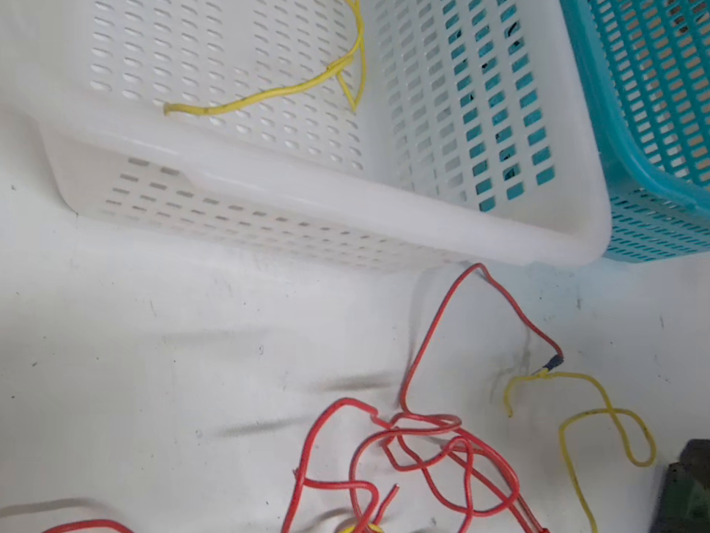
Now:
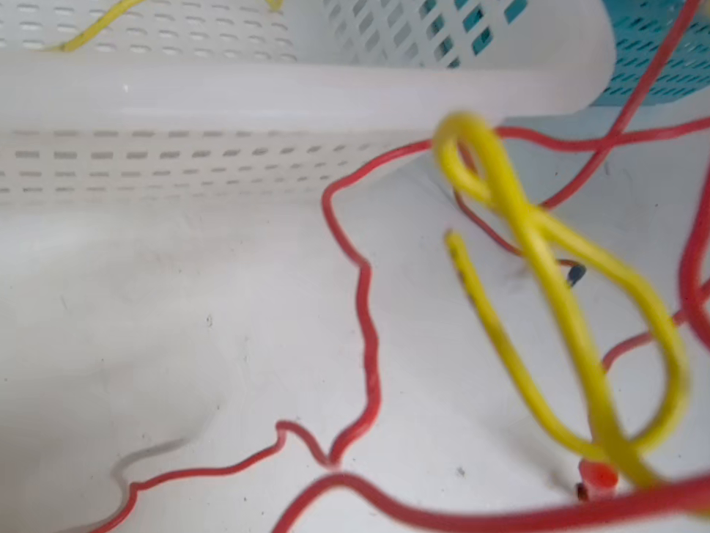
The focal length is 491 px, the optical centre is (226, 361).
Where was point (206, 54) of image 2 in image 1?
[293, 131]
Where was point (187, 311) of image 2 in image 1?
[245, 338]
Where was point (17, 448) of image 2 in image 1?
[98, 417]
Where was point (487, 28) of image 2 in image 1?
[521, 183]
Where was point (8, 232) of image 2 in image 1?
[117, 237]
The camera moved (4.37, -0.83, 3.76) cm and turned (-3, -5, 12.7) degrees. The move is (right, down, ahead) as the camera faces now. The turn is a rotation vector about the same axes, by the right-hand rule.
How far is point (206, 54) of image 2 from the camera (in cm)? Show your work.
In image 1: (293, 131)
Lens distortion: small, but non-square pixels can throw off triangulation
Depth ≈ 24.5 cm
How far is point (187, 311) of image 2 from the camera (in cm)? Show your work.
In image 1: (245, 338)
Lens distortion: small
Corrected for the turn = (245, 338) rotated by (3, 5, -12.7) degrees = (280, 304)
Parallax in x = 280 − 187 = 93 px
Pixels from centre = 280 − 226 = 54 px
Depth = (focal length × move right − pixels from centre × move ahead) ÷ parallax = (491 × 4.37 − 54 × 3.76) ÷ 93 = (2145.67 − 203.04) ÷ 93 = 1942.63 ÷ 93 = 20.9 cm
